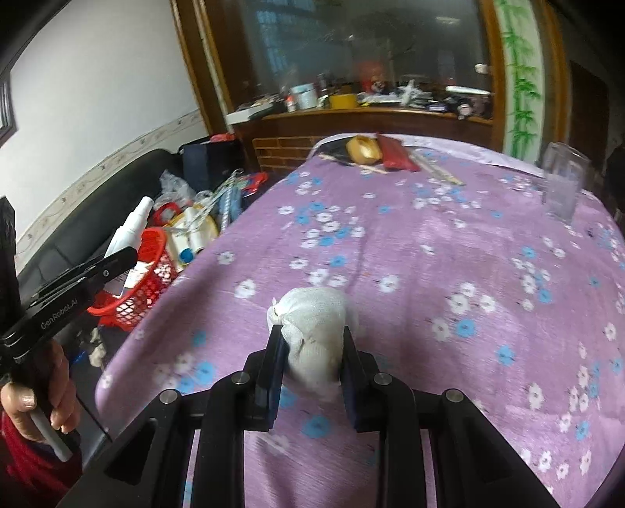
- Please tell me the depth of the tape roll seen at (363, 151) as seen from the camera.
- About 47.0 cm.
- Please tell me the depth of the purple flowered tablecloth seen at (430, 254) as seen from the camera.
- About 27.4 cm.
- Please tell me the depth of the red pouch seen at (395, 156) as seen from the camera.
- About 46.0 cm.
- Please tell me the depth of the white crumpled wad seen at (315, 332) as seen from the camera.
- About 10.1 cm.
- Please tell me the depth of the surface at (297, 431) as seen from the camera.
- About 16.5 cm.
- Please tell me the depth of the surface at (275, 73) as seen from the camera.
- About 92.6 cm.
